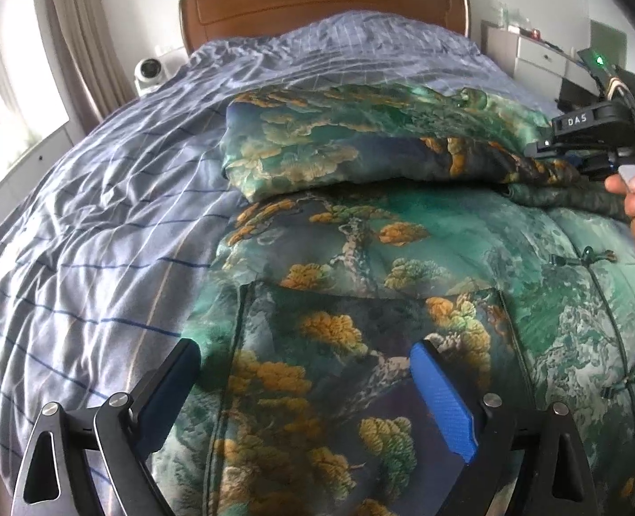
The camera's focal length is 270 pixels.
- camera depth of the surface at [537, 262]: 125 mm
- farther target (the surface at [184, 50], the surface at [464, 385]): the surface at [184, 50]
- front-most of the surface at [131, 385], the surface at [75, 236]: the surface at [131, 385]
- depth reading for the surface at [155, 353]: 122 mm
- distance camera to the surface at [366, 331]: 118 mm
- the surface at [537, 262] to the surface at [75, 236] dist: 411 mm
